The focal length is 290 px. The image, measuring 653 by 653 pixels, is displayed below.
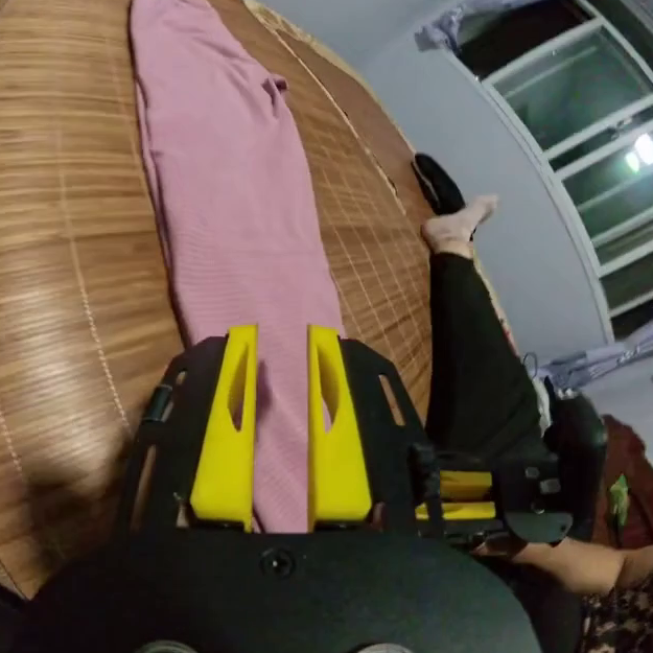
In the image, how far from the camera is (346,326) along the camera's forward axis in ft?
1.473

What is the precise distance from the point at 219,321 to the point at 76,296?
136 millimetres

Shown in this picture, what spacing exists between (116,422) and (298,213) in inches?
14.29

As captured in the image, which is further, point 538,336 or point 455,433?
point 538,336

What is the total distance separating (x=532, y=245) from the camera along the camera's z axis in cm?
220.5

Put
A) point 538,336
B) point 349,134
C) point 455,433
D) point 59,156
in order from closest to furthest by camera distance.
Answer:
point 59,156, point 455,433, point 349,134, point 538,336

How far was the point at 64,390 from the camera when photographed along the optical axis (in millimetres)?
157

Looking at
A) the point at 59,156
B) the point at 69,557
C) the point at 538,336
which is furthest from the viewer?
the point at 538,336

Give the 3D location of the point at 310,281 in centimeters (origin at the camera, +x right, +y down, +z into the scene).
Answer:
(-2.0, -6.0, 39.4)

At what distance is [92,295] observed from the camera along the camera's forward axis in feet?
0.638

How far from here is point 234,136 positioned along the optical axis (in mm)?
382

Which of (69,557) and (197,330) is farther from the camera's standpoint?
(197,330)

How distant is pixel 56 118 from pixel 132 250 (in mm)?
211

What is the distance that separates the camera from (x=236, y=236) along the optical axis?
32.3cm

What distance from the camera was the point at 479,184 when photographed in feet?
7.581

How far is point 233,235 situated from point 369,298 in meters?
0.285

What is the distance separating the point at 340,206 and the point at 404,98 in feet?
9.197

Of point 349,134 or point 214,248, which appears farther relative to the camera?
point 349,134

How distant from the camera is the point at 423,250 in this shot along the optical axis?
895 millimetres

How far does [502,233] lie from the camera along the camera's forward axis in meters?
2.308

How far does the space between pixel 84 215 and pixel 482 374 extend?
684 millimetres

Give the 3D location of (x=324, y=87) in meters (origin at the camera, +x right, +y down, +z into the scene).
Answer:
(0.029, -0.890, 0.904)

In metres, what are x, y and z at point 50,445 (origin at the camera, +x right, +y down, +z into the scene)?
(-0.190, 0.085, 0.136)
